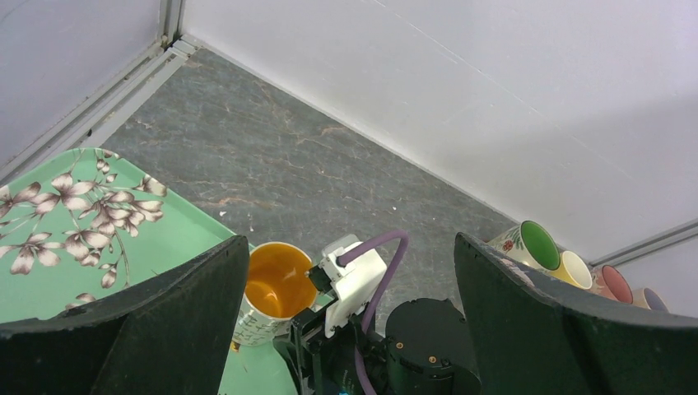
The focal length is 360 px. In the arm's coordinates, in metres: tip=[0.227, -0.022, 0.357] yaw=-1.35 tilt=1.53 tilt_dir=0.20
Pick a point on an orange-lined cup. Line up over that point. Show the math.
Orange-lined cup: pixel (276, 284)
Going straight down, the gripper lands at: (205, 381)
Error right in the image ~ 0.057 m
Error up in the image ~ 0.115 m
Image right, in the arm's axes = (cos(yaw), sin(yaw)) = (cos(-1.35), sin(-1.35)) = (0.219, -0.976)
Image up, in the arm's axes = (-sin(yaw), cos(yaw)) = (0.976, 0.219)
Move = error right * image right + error up * image up = 0.057 * (0.219, -0.976) + 0.115 * (0.976, 0.219) = (0.125, -0.030) m
New position = tip + move = (0.227, -0.022) + (0.125, -0.030) = (0.352, -0.052) m
Length of the move = sqrt(0.125**2 + (-0.030)**2) = 0.129 m
Lined up before the move (within 0.02 m)? 0.129 >= 0.02, so no
